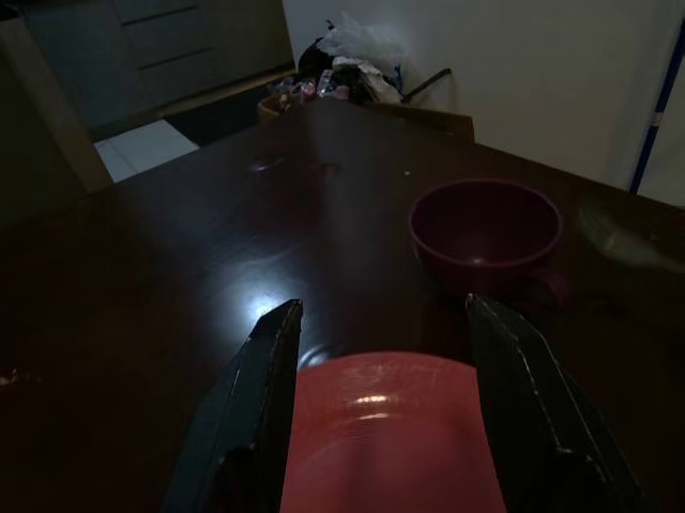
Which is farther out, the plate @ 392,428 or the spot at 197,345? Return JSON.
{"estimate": "spot at 197,345"}
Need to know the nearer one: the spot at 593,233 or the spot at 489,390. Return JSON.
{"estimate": "spot at 489,390"}
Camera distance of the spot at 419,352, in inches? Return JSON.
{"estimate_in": 11.1}
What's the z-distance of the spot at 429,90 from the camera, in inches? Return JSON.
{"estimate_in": 58.1}
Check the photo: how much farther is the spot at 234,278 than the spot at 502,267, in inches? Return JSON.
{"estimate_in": 4.9}
